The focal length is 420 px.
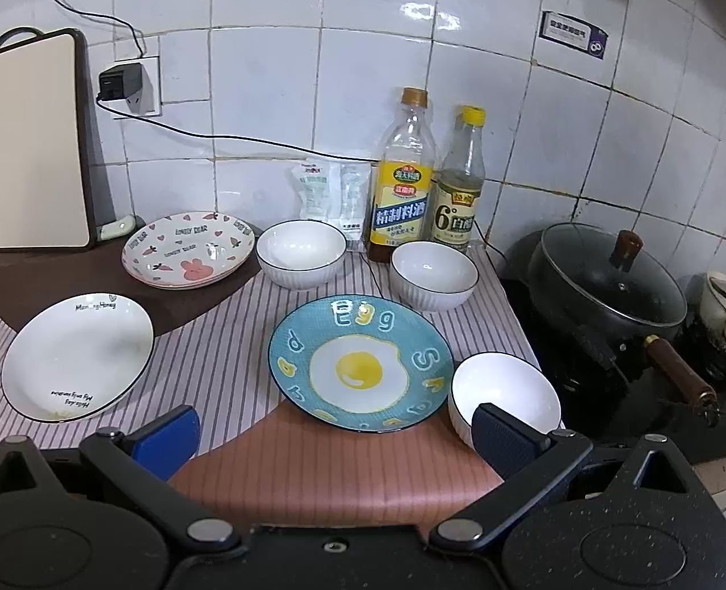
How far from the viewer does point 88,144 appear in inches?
21.34

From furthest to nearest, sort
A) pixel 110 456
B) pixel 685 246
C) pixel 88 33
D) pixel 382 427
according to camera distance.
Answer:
pixel 685 246 → pixel 88 33 → pixel 382 427 → pixel 110 456

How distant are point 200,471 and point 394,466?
0.183 meters

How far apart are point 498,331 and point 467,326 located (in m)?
0.044

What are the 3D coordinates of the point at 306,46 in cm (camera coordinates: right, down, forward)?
(-7.1, -33.6, 49.6)

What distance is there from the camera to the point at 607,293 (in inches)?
18.58

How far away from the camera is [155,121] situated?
1.768 ft

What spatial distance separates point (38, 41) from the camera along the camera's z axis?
402 mm

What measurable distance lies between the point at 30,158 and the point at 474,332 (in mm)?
728

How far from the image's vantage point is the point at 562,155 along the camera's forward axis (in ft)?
1.995

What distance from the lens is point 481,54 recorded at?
0.510 meters

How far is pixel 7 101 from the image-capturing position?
0.437m

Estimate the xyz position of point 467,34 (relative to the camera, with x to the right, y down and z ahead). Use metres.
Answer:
(0.149, -0.360, 0.491)

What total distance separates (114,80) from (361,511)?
1.893 feet

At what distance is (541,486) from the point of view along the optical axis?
67 millimetres

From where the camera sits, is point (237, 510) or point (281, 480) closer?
point (237, 510)

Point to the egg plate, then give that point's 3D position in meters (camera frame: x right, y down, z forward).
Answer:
(361, 365), at (-0.001, 0.078, 0.462)

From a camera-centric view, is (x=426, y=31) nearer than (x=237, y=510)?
No
